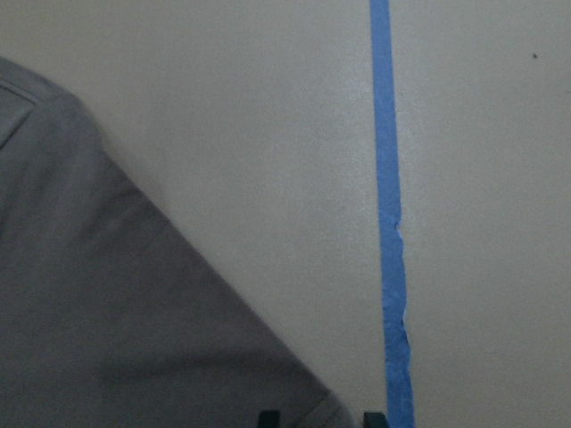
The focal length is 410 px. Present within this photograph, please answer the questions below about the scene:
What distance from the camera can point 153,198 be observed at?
7.62 inches

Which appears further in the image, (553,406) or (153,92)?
(153,92)

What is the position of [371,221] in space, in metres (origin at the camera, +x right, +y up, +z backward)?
(0.038, -0.004, -0.184)

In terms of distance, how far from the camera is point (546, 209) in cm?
18.2

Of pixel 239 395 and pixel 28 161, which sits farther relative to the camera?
pixel 28 161

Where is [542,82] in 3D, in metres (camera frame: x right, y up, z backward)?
(0.127, 0.065, -0.204)

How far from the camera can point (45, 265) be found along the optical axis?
185 millimetres

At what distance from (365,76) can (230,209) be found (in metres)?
0.097

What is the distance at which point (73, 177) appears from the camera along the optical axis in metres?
0.199

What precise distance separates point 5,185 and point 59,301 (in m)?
0.067

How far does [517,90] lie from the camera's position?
0.203m

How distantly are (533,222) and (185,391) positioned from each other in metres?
0.163

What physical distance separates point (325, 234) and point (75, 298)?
0.369ft

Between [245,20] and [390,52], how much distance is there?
8.1 cm

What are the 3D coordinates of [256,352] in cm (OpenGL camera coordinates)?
(-1.2, -5.7, -16.7)

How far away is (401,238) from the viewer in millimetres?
181

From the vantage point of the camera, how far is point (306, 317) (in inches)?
6.75

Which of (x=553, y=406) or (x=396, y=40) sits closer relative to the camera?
(x=553, y=406)

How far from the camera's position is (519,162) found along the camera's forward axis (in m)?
0.190

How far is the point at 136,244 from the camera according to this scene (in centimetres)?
18.6

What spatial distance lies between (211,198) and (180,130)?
4.1 cm
